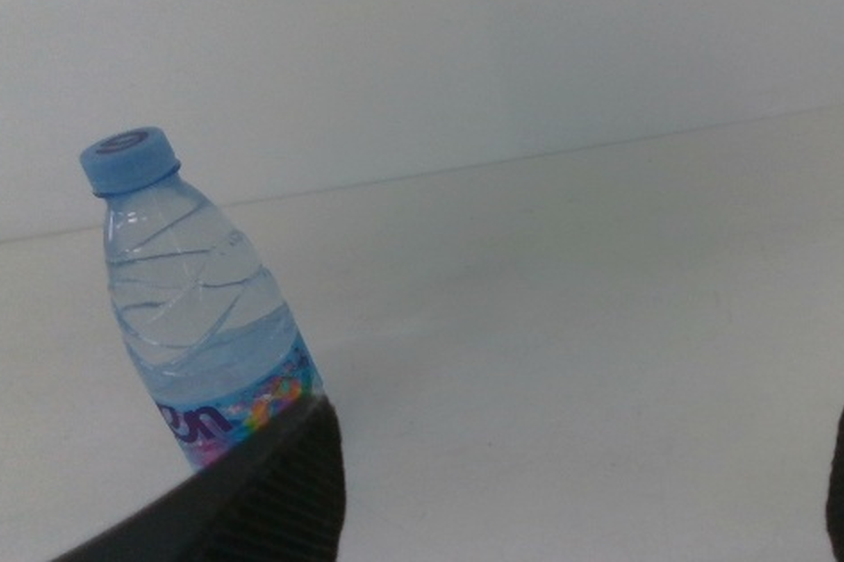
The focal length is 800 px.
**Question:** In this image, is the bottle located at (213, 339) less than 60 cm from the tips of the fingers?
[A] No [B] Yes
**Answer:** [B] Yes

